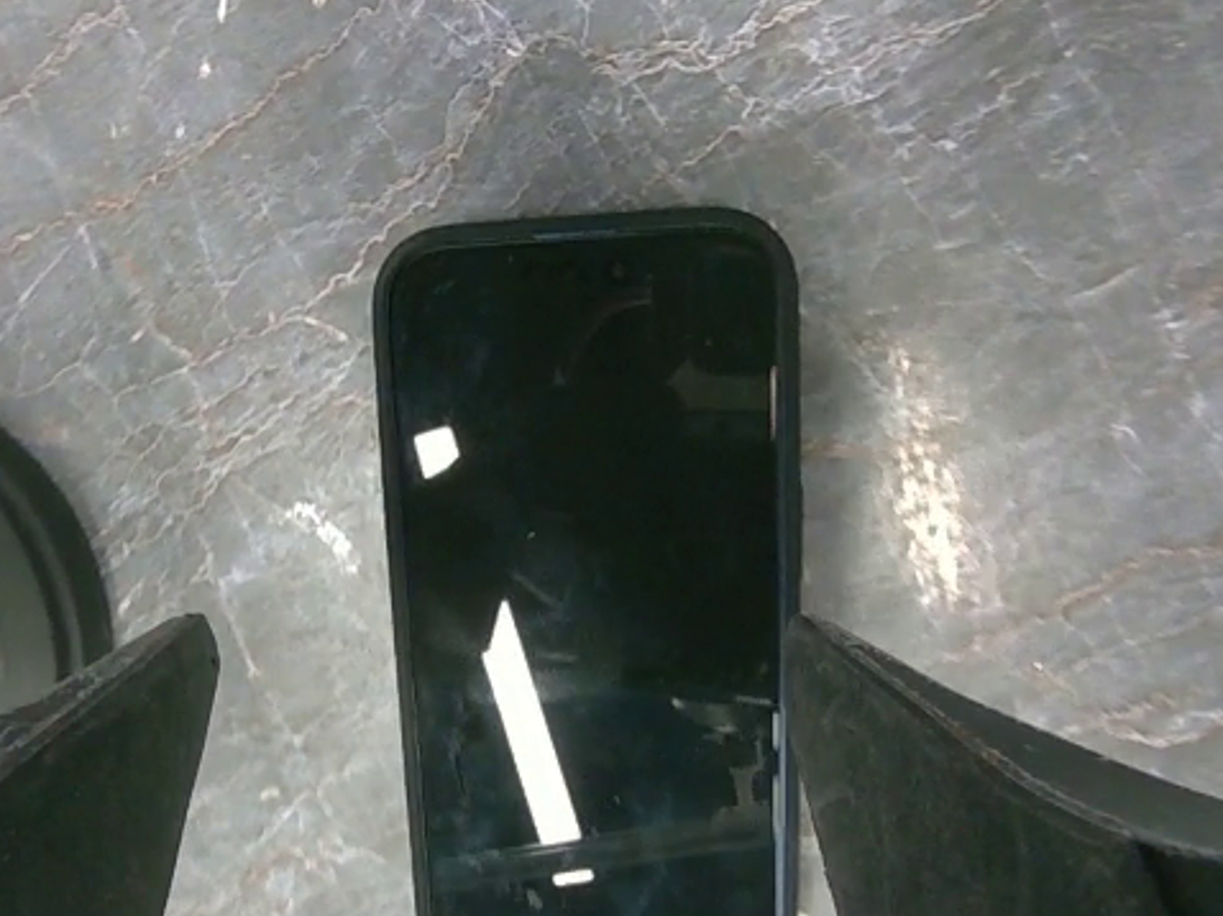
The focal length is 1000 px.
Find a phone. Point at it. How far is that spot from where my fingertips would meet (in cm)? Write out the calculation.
Where the fingertips would meet: at (496, 641), depth ≈ 14.9 cm
Phone: at (592, 372), depth ≈ 17.7 cm
Ahead = object depth - fingertip depth = 17.7 - 14.9 = 2.8 cm
Right of the fingertips ≈ 1.6 cm
Down from the fingertips ≈ -4.3 cm
Total distance = √(ahead² + right² + down²) = √(2.8² + 1.6² + (-4.3)²) = 5.4 cm
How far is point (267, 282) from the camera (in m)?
0.196
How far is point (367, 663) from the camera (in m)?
0.207
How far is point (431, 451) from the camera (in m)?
0.185
